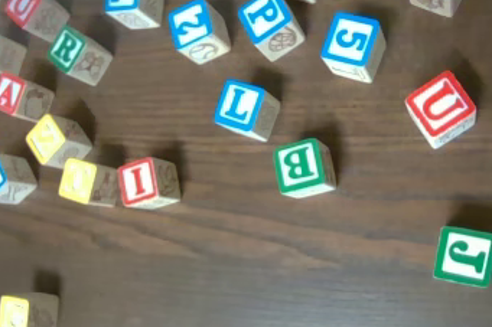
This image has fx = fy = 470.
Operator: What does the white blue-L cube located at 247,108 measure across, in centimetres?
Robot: It measures about 3.9 cm.
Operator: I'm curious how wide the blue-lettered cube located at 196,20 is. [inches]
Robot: I'd put it at 1.5 in.
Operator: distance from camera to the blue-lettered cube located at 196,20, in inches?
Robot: The camera is 12.7 in from the blue-lettered cube located at 196,20.
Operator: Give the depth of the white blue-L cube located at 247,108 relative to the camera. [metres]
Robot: 0.307 m or so.
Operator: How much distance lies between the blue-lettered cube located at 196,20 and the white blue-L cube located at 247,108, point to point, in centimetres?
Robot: Roughly 7.7 cm.
